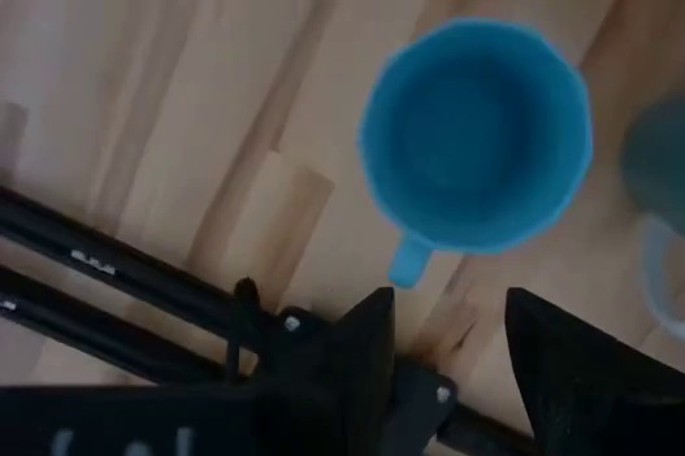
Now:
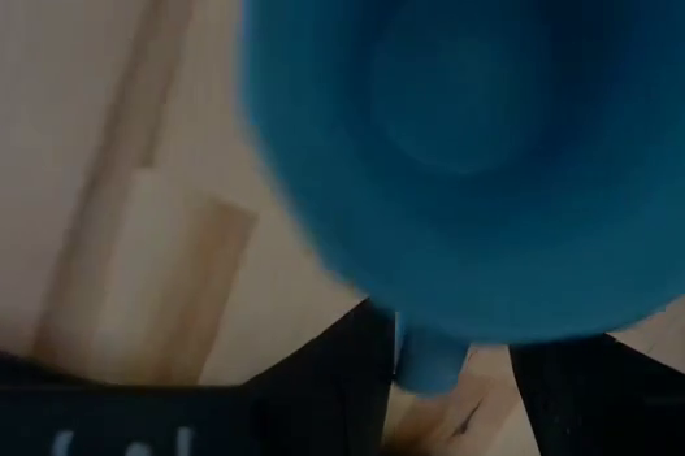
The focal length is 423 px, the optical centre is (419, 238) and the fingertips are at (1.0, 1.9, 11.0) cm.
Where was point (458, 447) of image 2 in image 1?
[457, 358]
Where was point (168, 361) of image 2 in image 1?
[267, 278]
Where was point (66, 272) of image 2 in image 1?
[214, 216]
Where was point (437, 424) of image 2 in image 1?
[443, 338]
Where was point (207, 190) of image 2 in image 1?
[308, 165]
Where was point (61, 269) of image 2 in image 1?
[211, 214]
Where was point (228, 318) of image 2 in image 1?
[309, 250]
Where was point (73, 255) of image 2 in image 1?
[219, 205]
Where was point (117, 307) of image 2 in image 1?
[240, 240]
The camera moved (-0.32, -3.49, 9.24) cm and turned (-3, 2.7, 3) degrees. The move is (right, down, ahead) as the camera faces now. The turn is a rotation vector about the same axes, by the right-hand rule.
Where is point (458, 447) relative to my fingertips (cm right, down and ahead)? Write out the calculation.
Match in image 1: (457, 358)
Lens distortion: small
Without the rotation = (457, 358) rotated by (3, -2.7, -3) degrees = (442, 332)
Shift in y = 332 - 447 = -115 px
Pixels from centre = 332 - 238 = 94 px
Depth = (focal length * move down - pixels from centre * move ahead) / shift = (423 * (-3.49) - 94 * 9.24) / (-115) = (-1476.27 - 868.56) / (-115) = -2344.83 / (-115) = 20.4 cm
Right of the camera = (x - centre x) * depth / focal length = (458 - 419) * 20.4 / 423 = 1.9 cm
Down from the camera = (y - centre y) * depth / focal length = (447 - 238) * 20.4 / 423 = 10.1 cm
Offset = (right, down, depth) - fingertips = (1.9, 10.1, 20.4) - (1.0, 1.9, 11.0) = (0.9, 8.2, 9.4) cm
Between the fingers? no
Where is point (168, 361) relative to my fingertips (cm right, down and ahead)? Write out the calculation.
Match in image 1: (267, 278)
Lens distortion: small
Without the rotation = (267, 278) rotated by (3, -2.7, -3) degrees = (247, 265)
Shift in y = 265 - 361 = -96 px
Pixels from centre = 265 - 238 = 27 px
Depth = (focal length * move down - pixels from centre * move ahead) / shift = (423 * (-3.49) - 27 * 9.24) / (-96) = (-1476.27 - 249.48) / (-96) = -1725.75 / (-96) = 18.0 cm
Right of the camera = (x - centre x) * depth / focal length = (168 - 419) * 18.0 / 423 = -10.7 cm
Down from the camera = (y - centre y) * depth / focal length = (361 - 238) * 18.0 / 423 = 5.2 cm
Offset = (right, down, depth) - fingertips = (-10.7, 5.2, 18.0) - (1.0, 1.9, 11.0) = (-11.7, 3.3, 7.0) cm
Between the fingers? no
